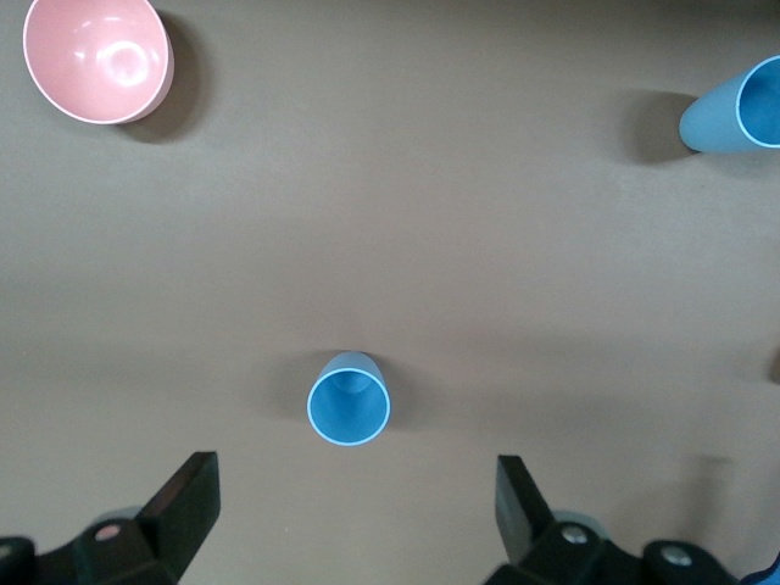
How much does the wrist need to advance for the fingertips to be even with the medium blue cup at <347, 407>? 344 millimeters
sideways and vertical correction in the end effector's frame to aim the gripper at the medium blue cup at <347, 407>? left 35 millimeters, then down 105 millimeters
